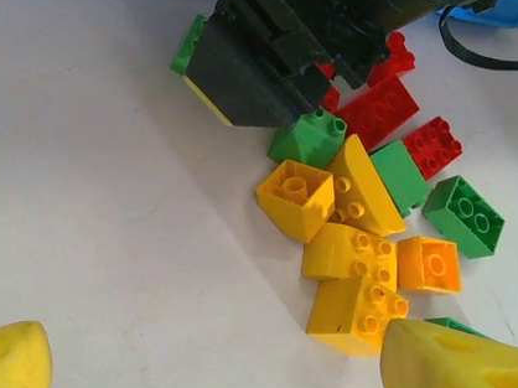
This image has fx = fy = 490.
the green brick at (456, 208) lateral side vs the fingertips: Right
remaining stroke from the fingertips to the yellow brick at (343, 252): 15.8 cm
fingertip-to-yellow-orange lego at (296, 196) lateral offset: 4.7 cm right
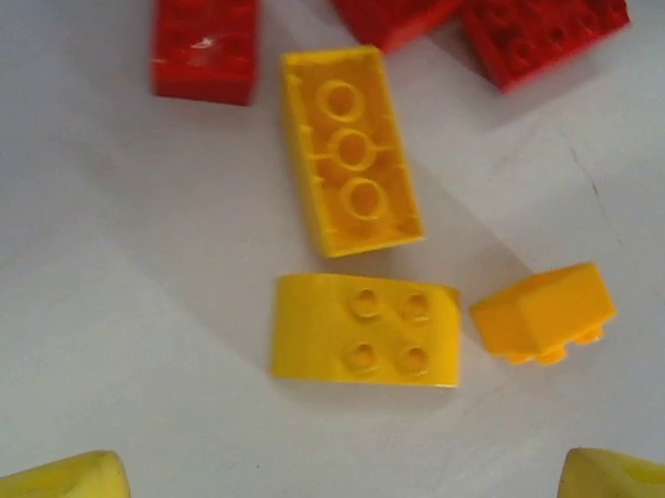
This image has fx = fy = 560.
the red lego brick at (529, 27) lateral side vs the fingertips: Right
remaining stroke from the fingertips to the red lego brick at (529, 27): 14.7 cm
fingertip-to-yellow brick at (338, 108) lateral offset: 0.1 cm left
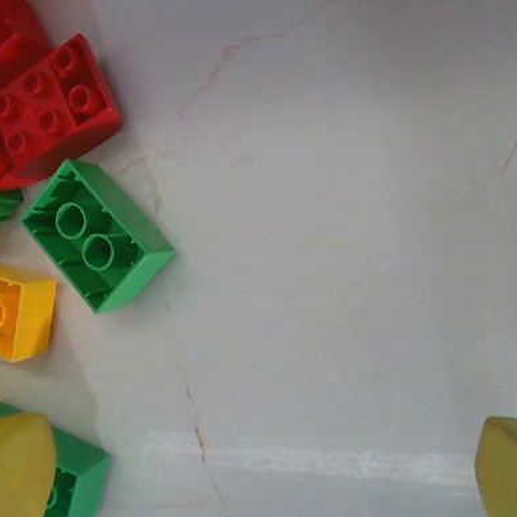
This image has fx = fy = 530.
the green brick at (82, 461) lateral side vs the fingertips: Left
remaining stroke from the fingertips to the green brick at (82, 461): 7.4 cm
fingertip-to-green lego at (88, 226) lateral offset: 6.3 cm left
